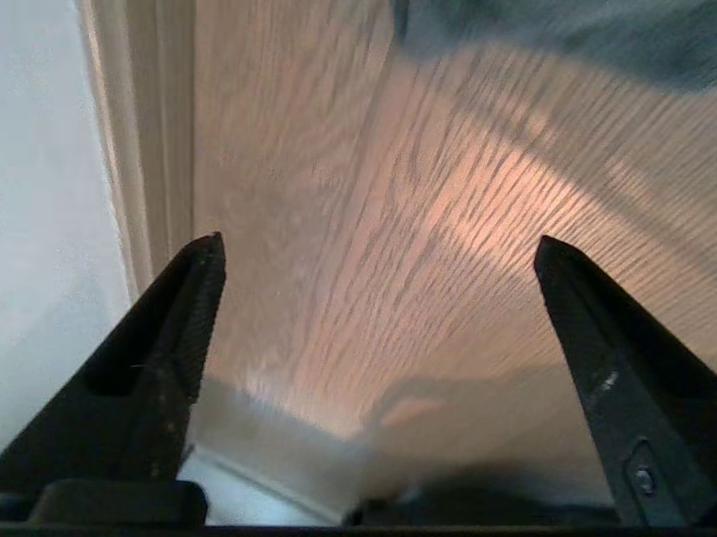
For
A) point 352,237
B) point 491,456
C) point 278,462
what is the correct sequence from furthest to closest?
point 278,462 > point 491,456 > point 352,237

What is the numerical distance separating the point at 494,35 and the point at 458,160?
0.078 metres

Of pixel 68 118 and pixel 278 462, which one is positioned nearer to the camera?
pixel 68 118

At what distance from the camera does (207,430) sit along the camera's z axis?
0.840m

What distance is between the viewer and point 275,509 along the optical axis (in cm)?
95.0

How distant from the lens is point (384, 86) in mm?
274

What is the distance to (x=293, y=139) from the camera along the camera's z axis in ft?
1.057

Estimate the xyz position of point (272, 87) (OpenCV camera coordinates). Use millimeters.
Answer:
(-52, -110, 296)

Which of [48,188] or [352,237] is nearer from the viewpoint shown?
[48,188]

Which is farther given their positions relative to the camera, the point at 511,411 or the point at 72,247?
the point at 511,411

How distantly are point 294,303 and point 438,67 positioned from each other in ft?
0.891

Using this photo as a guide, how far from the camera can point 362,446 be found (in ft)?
2.155

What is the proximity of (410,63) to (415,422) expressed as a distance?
1.359 feet

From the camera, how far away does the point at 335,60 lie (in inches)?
10.68

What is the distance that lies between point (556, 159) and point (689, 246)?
0.095 meters

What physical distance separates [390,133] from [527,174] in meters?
0.084

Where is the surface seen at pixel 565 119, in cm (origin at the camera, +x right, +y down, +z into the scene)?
(10.7, -7.7, 25.7)

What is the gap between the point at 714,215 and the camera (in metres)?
0.268

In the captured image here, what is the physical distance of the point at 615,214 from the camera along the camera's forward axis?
0.286 m

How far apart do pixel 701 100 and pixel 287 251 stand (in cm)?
29.1

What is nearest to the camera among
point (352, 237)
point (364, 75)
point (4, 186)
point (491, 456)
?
point (4, 186)

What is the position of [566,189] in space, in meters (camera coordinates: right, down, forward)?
(0.120, -0.045, 0.286)

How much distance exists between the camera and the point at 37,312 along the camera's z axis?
31.0 cm
